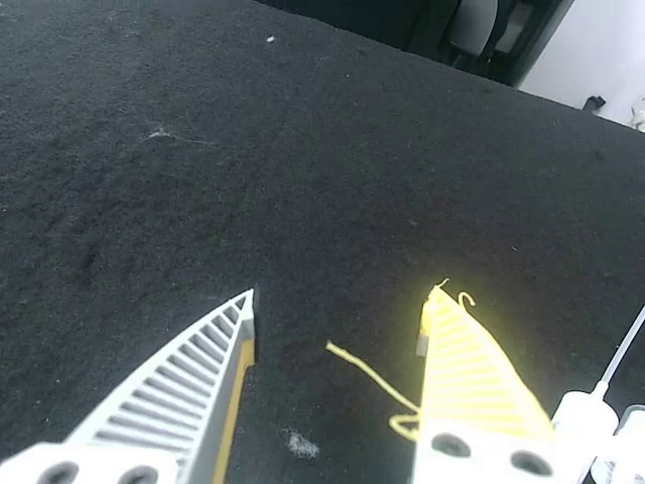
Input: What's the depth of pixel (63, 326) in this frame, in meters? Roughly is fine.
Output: Estimated at 0.20 meters.
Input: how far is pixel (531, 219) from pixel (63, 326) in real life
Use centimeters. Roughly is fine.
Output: 27 centimeters
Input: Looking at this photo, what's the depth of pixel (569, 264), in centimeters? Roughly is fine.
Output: It's about 28 centimeters away.
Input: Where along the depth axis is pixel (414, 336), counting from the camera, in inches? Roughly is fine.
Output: 9 inches.
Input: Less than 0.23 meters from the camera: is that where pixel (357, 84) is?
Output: No
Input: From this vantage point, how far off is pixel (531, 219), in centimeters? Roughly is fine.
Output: Roughly 30 centimeters from the viewpoint.
